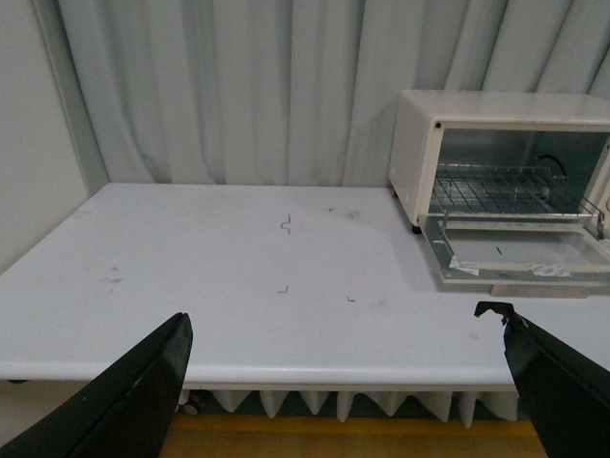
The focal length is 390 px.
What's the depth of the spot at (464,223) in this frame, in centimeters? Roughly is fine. 58 cm
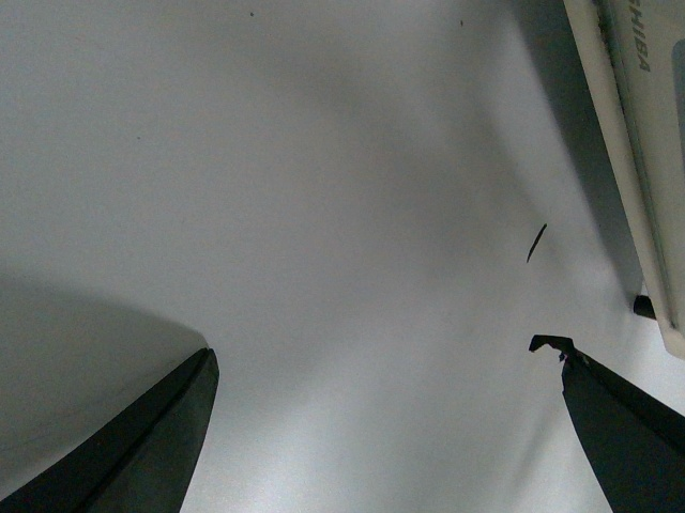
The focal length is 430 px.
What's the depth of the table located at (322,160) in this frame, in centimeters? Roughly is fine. 11 cm
